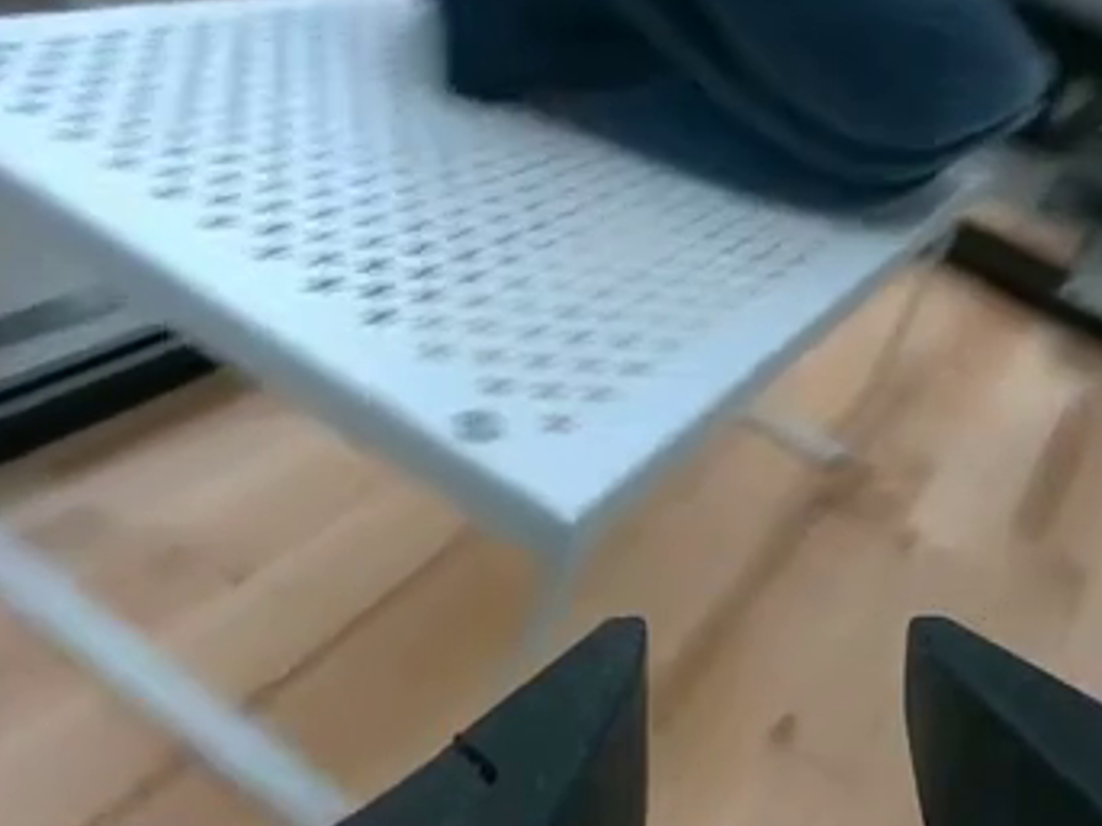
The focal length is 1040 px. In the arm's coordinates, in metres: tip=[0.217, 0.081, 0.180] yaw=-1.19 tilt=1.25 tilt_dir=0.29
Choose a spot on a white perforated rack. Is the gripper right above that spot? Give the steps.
White perforated rack: pixel (525, 303)
Where the gripper would land: below the picture
Error right in the picture ≈ -0.037 m
Error up in the picture ≈ 0.142 m
Picture right, in the arm's axes = (cos(yaw), sin(yaw)) = (cos(-1.19), sin(-1.19)) = (0.372, -0.928)
Picture up, in the arm's axes = (-sin(yaw), cos(yaw)) = (0.928, 0.372)
Move = error right × picture right + error up × picture up = -0.037 × (0.372, -0.928) + 0.142 × (0.928, 0.372) = (0.118, 0.087) m
New position = tip + move = (0.217, 0.081) + (0.118, 0.087) = (0.335, 0.168) m
Distance to move = √(0.118² + 0.087²) = 0.147 m
Lined up (within 0.02 m)? 0.147 ≥ 0.02, so no
